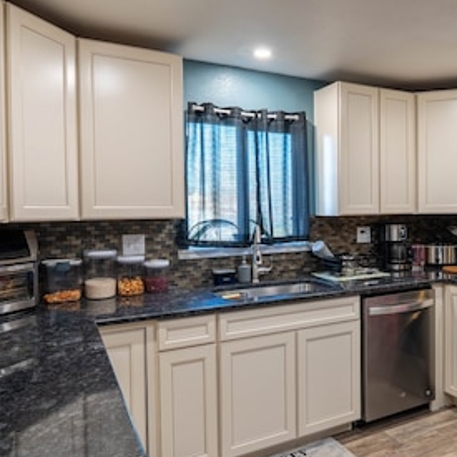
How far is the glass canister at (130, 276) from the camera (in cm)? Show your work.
Edges: (130, 255), (130, 297)
Real span ~ 24.7 cm
Apparent span = 297 - 255 = 42 px
Focal length ~ 430 px
Depth = focal length * real span / apparent span = 430 * 24.7 / 42 = 252.9 cm
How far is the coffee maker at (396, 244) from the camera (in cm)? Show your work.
Edges: (395, 223), (399, 271)
Real span ~ 38.2 cm
Apparent span = sqrt((399 - 395)**2 + (271 - 223)**2) = 48 px
Depth = focal length * real span / apparent span = 430 * 38.2 / 48 = 342.2 cm
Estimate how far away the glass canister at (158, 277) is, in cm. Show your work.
Edges: (157, 258), (157, 292)
Real span ~ 20.6 cm
Apparent span = 292 - 258 = 34 px
Depth = focal length * real span / apparent span = 430 * 20.6 / 34 = 260.5 cm
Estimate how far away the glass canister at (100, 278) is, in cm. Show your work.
Edges: (100, 249), (99, 300)
Real span ~ 29.4 cm
Apparent span = sqrt((100 - 99)**2 + (300 - 249)**2) = 51 px
Depth = focal length * real span / apparent span = 430 * 29.4 / 51 = 247.9 cm
